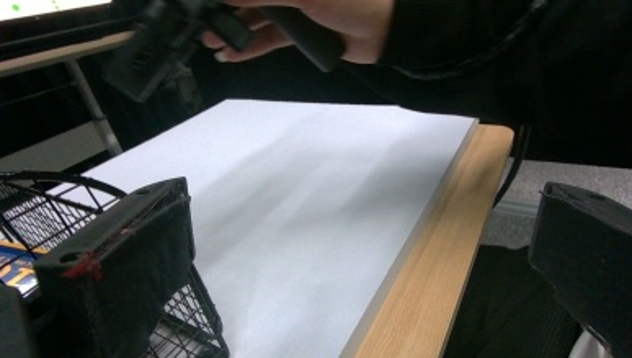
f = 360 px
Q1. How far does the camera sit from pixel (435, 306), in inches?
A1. 10.0

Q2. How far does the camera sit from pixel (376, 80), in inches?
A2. 11.9

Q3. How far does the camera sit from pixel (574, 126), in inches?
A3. 10.8

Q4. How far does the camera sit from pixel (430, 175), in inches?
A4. 14.7

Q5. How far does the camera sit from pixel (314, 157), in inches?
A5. 18.1

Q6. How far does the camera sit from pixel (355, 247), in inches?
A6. 11.8

